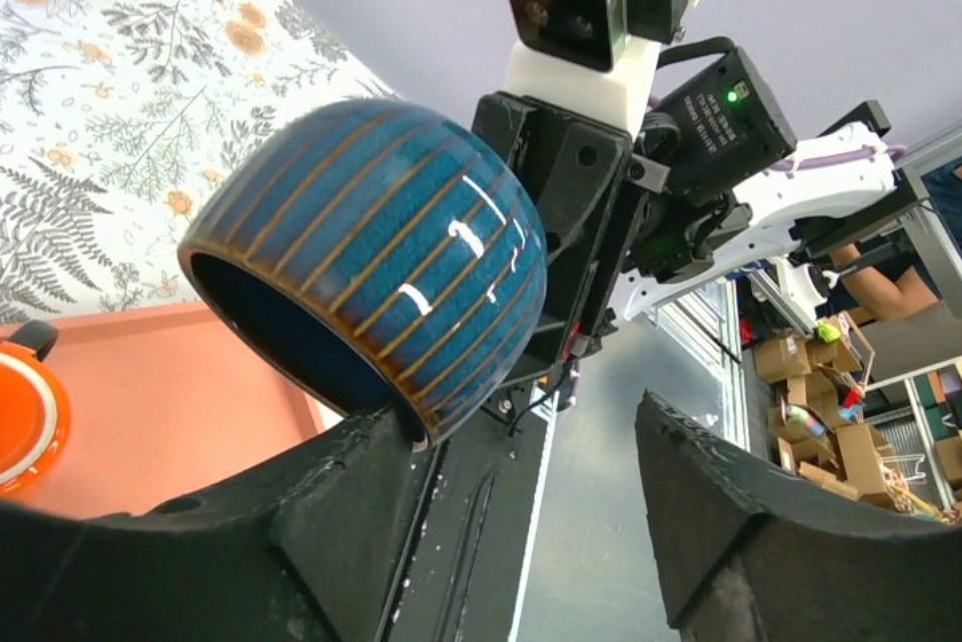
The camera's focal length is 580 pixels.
- Suppose another picture is butted against this photo's left edge. Is the orange mug at [12, 393] nearer that shared border than the opposite edge?
a: no
b: yes
- b
- Placing a thin print of this photo face down on a lightbox and looking down through the paper, which side would the orange mug at [12, 393] appear on: right or left?
a: right
b: left
- a
- Moving at the same steady speed straight from the camera, which could the gripper reach first, the blue mug at [362, 246] or the orange mug at [12, 393]?
a: the orange mug
b: the blue mug
- b
- With equal real widths, which would appear narrower in the image: the blue mug at [362, 246] or the orange mug at [12, 393]?
a: the orange mug
b: the blue mug
- a
